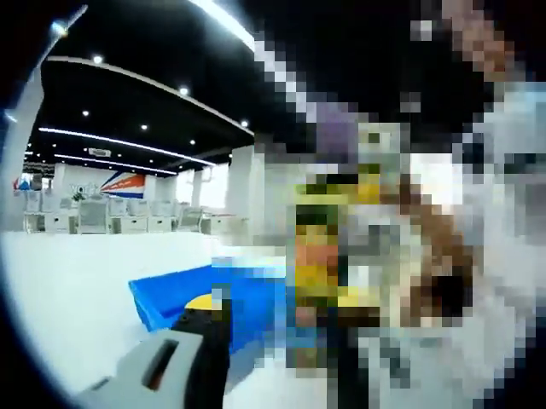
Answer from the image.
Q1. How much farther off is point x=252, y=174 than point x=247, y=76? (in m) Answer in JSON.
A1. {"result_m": 2.25}

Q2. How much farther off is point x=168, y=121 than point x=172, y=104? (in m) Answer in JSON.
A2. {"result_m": 0.49}

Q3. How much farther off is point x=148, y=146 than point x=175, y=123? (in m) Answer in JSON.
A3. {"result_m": 0.69}

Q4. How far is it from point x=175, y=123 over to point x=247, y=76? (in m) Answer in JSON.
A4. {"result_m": 2.12}

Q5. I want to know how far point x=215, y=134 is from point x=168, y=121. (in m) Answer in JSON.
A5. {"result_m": 1.20}

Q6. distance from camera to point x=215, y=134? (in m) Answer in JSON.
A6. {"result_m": 3.84}

